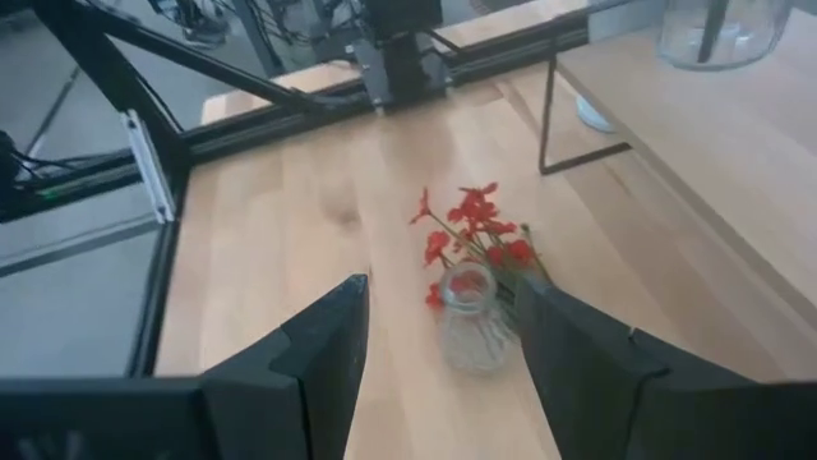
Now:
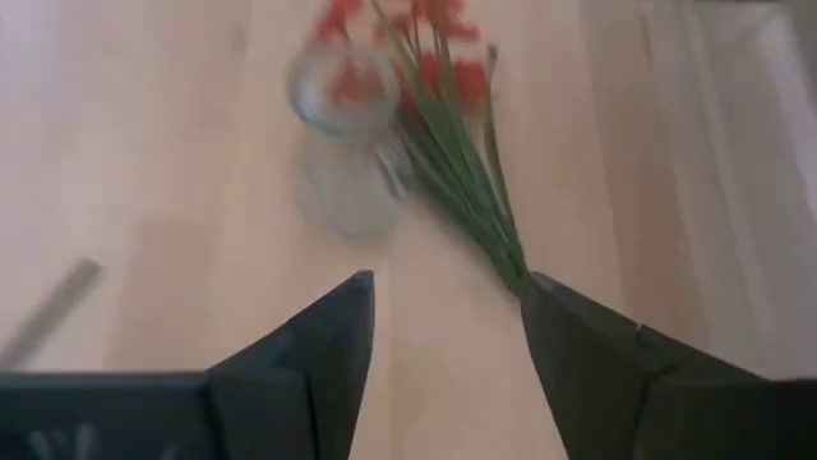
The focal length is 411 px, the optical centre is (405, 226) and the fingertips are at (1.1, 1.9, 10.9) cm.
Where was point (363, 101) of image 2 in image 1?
[474, 289]
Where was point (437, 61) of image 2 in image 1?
[497, 249]
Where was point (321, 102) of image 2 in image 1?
[452, 295]
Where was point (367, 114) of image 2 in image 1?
[483, 296]
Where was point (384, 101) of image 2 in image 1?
[489, 287]
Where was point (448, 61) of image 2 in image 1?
[503, 245]
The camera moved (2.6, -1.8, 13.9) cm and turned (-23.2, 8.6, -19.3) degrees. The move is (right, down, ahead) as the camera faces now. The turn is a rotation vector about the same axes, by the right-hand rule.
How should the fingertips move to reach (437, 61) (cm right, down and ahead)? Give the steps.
Same point in image 1: (497, 249)
Lens distortion: small
With the camera's turn undone = (497, 249) rotated by (23.2, -8.6, 19.3) degrees = (453, 101)
Parallax in y = 101 - 61 = 40 px
Pixels from centre = 101 - 226 = -125 px
Depth = (focal length * move down - pixels from centre * move ahead) / parallax = (411 * (-1.8) - (-125) * 13.9) / 40 = (-739.8 - (-1737.5)) / 40 = 997.7 / 40 = 24.9 cm
Right of the camera = (x - centre x) * depth / focal length = (437 - 405) * 24.9 / 411 = 1.9 cm
Down from the camera = (y - centre y) * depth / focal length = (61 - 226) * 24.9 / 411 = -10.0 cm
From the fingertips = (right, down, depth) - fingertips = (1.9, -10.0, 24.9) - (1.1, 1.9, 10.9) = (0.8, -11.9, 14.0) cm
If I closed now, would that point be between the fingertips? no
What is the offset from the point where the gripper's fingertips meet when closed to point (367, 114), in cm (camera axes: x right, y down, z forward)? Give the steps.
Same point in image 1: (483, 296)
Lens distortion: small
With the camera's turn undone = (483, 296) rotated by (23.2, -8.6, 19.3) degrees = (422, 142)
Parallax in x = 422 - 367 = 55 px
Pixels from centre = 422 - 405 = 17 px
Depth = (focal length * move right - pixels from centre * move ahead) / parallax = (411 * 2.6 - 17 * 13.9) / 55 = (1068.6 - 236.3) / 55 = 832.3 / 55 = 15.1 cm
Right of the camera = (x - centre x) * depth / focal length = (367 - 405) * 15.1 / 411 = -1.4 cm
Down from the camera = (y - centre y) * depth / focal length = (114 - 226) * 15.1 / 411 = -4.1 cm
From the fingertips = (right, down, depth) - fingertips = (-1.4, -4.1, 15.1) - (1.1, 1.9, 10.9) = (-2.5, -6.0, 4.2) cm
If I closed now, would that point be between the fingertips? no
